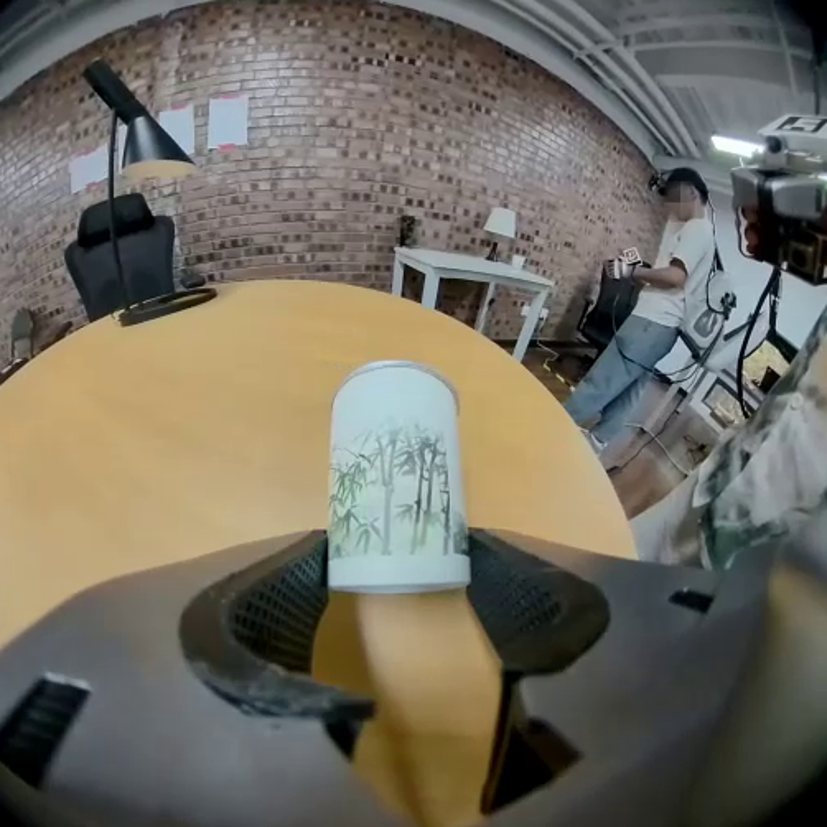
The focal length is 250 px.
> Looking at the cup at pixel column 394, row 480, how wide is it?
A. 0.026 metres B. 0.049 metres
B.
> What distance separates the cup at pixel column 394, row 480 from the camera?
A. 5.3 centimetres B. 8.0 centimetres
B.
